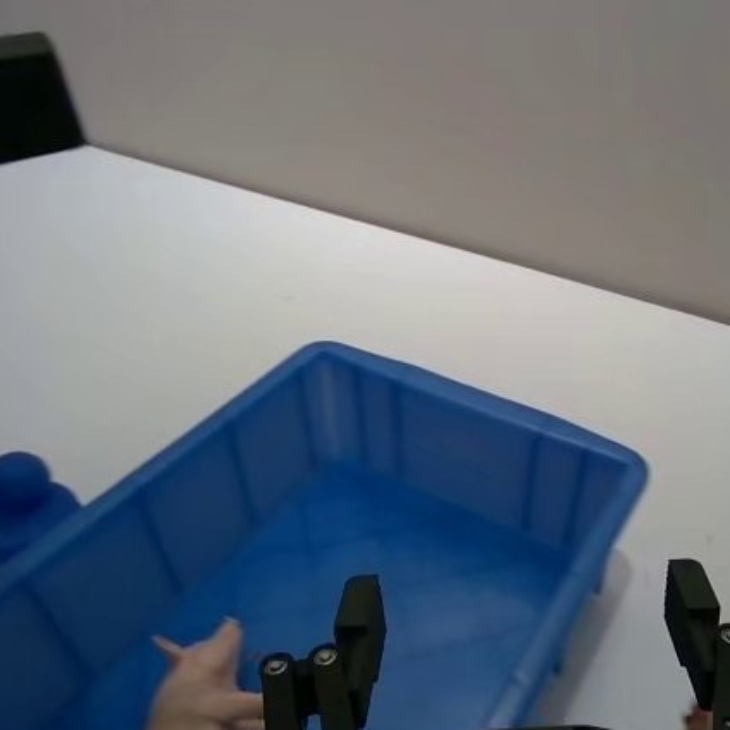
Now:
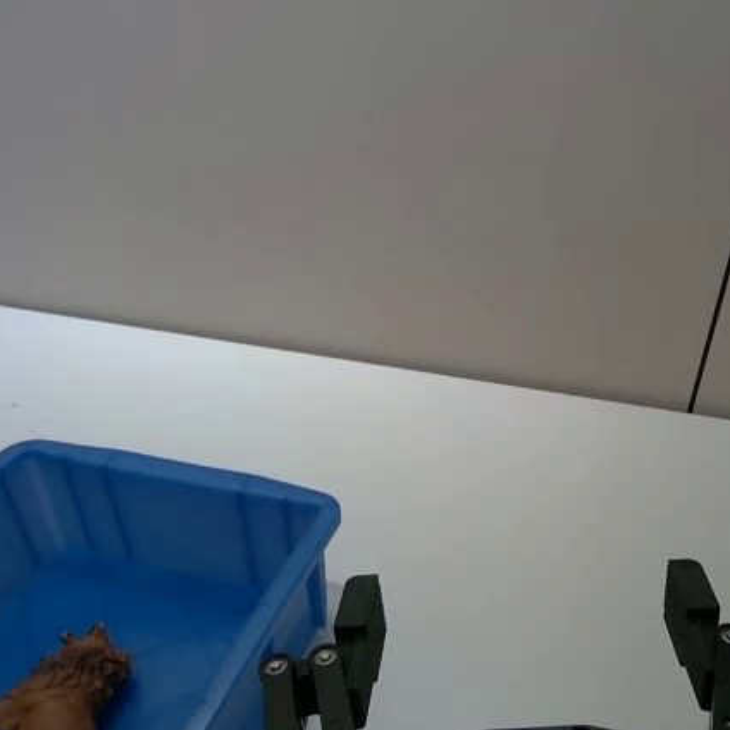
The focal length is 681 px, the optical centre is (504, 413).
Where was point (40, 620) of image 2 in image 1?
[317, 526]
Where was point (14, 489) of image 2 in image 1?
[307, 389]
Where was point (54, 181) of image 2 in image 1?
[343, 72]
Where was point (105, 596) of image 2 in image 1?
[377, 513]
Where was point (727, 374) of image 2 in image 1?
out of view
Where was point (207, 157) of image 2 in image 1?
[502, 52]
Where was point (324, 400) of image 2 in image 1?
[589, 333]
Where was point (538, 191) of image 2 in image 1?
out of view
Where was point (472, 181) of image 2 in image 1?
out of view
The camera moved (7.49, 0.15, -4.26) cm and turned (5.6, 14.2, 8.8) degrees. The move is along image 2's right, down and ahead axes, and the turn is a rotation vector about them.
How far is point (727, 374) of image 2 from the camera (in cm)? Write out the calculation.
Match in image 1: out of view, so can't triangulate
Depth ≈ 55.1 cm
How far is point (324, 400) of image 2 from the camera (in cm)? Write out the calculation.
Match in image 1: (589, 333)
Lens distortion: small
Without the rotation = (589, 333) rotated by (-5.6, -14.2, -8.8) degrees = (412, 401)
Disparity in x = 412 − 324 = 88 px
Pixels from centre = 412 − 504 = -92 px
Depth = (focal length × move right − pixels from centre × move ahead) / disparity = (681 × 7.49 − (-92) × (-4.26)) / 88 = (5100.69 − 391.92) / 88 = 4708.77 / 88 = 53.5 cm
